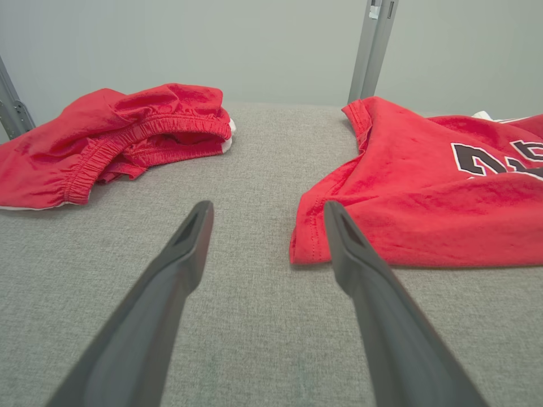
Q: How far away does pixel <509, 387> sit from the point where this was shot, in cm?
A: 15.6
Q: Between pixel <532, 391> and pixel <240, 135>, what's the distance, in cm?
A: 32.3
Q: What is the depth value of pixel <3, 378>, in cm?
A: 14.4
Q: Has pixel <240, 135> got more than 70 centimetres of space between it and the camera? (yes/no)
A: No.
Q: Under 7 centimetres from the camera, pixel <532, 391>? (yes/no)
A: No.
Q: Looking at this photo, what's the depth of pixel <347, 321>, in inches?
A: 7.0
